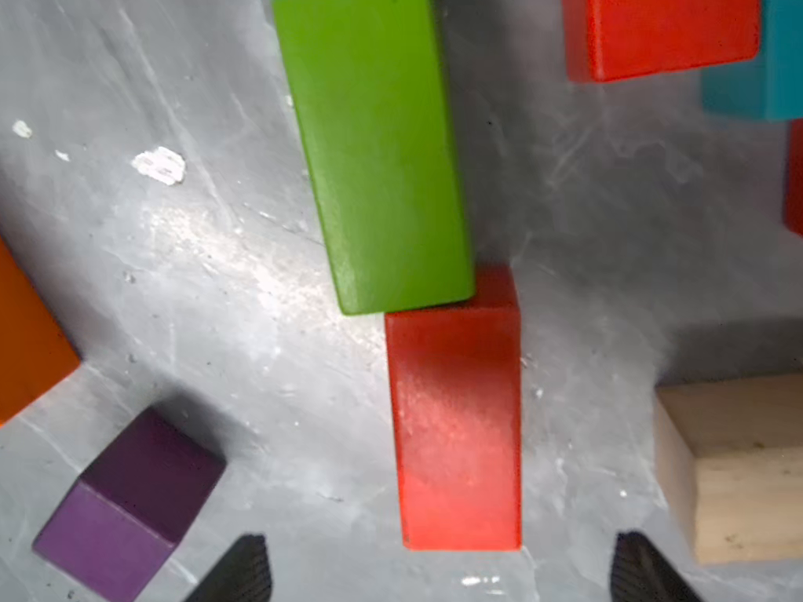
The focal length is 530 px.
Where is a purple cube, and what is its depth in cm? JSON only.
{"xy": [115, 528], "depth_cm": 13.2}
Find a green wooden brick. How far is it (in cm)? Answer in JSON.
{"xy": [356, 28], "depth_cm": 9.7}
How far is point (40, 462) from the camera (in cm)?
16.4
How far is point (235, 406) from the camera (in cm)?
15.5
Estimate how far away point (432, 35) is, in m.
0.10
